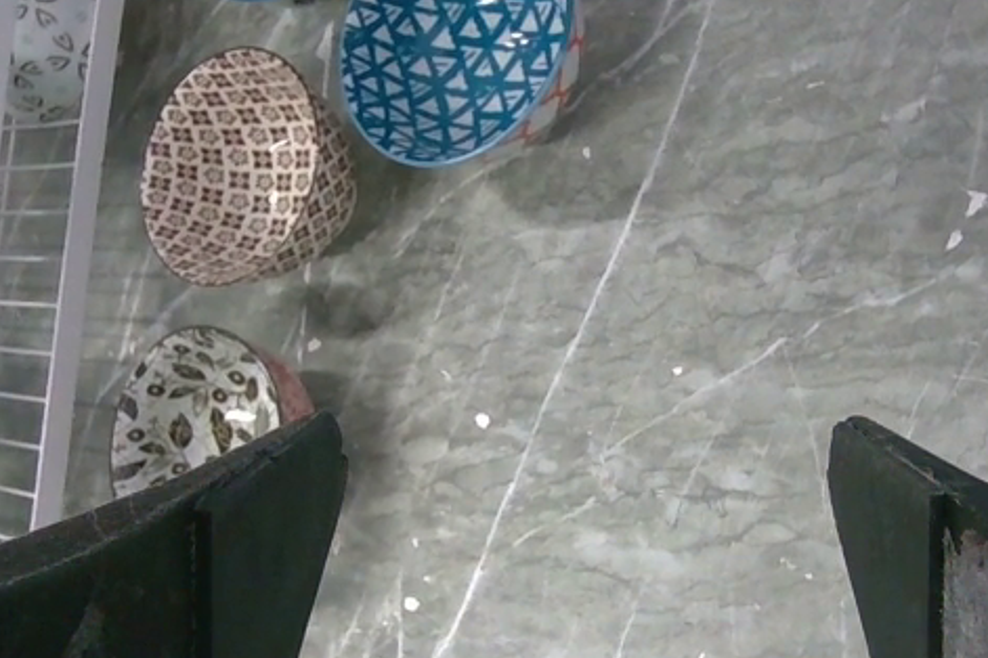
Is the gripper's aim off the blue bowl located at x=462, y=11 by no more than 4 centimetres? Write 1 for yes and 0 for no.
0
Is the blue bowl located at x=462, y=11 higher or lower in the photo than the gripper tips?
higher
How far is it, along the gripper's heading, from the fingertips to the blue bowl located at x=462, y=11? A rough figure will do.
28 centimetres
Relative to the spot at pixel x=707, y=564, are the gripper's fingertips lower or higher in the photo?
higher
